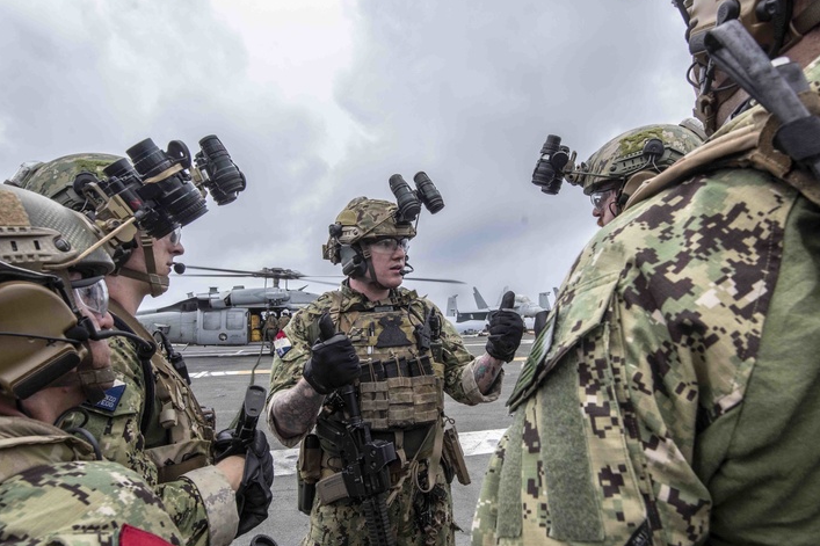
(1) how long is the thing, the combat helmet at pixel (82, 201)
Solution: 33.9 centimetres.
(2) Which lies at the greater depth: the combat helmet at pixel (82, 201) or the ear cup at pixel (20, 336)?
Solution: The combat helmet.
